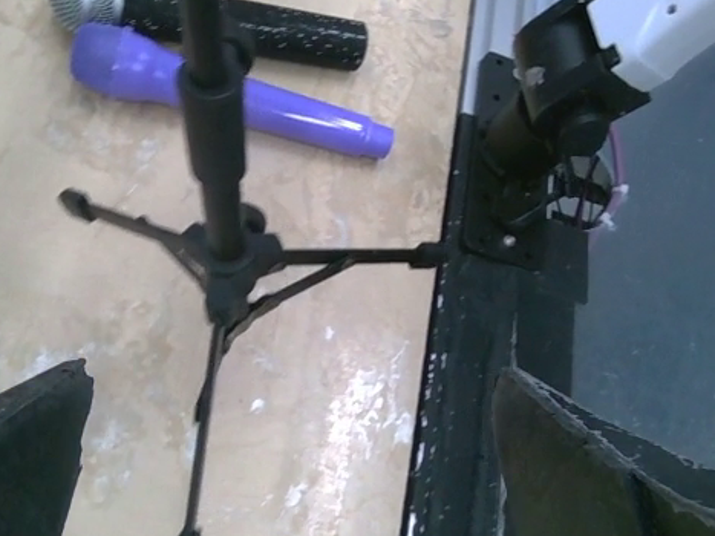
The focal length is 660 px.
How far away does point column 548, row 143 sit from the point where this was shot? Approximately 47.1 cm
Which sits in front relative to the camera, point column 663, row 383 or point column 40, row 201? Point column 40, row 201
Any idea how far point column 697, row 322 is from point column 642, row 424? Approximately 11.5 cm
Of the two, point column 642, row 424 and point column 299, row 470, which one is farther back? Point column 642, row 424
